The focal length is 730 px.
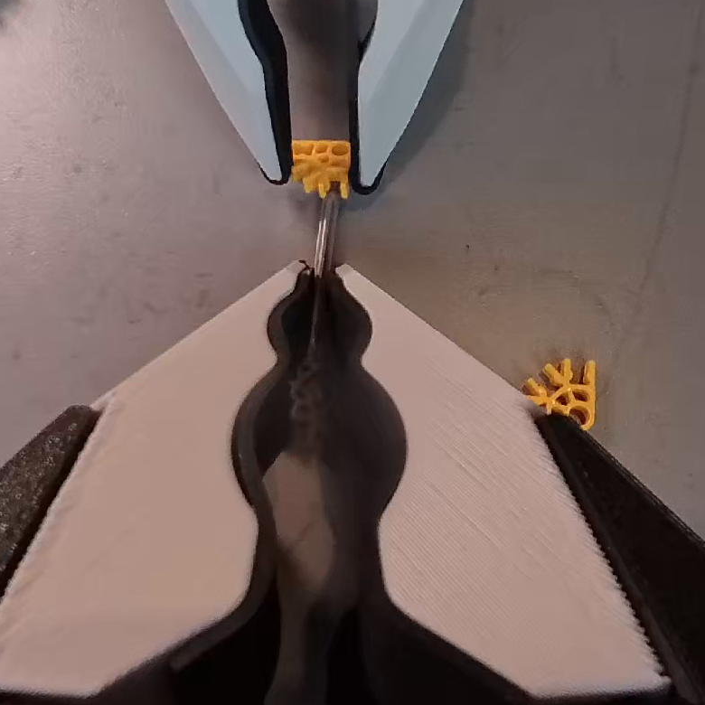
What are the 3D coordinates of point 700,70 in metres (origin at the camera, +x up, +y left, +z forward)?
(0.064, -0.078, 0.165)

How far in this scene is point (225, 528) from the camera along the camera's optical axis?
0.079 metres

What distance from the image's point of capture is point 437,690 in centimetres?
7.0

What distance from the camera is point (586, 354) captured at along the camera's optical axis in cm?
15.0

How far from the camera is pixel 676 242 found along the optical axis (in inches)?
6.11

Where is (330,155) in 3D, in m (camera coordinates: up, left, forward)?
(0.043, 0.005, 0.157)

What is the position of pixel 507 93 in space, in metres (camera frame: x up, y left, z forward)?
(0.059, -0.035, 0.166)

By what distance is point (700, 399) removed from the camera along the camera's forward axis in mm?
146

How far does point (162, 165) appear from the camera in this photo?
16.5 centimetres

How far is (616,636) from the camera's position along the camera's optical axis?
0.228ft

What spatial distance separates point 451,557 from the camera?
0.253ft

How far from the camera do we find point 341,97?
0.168 m
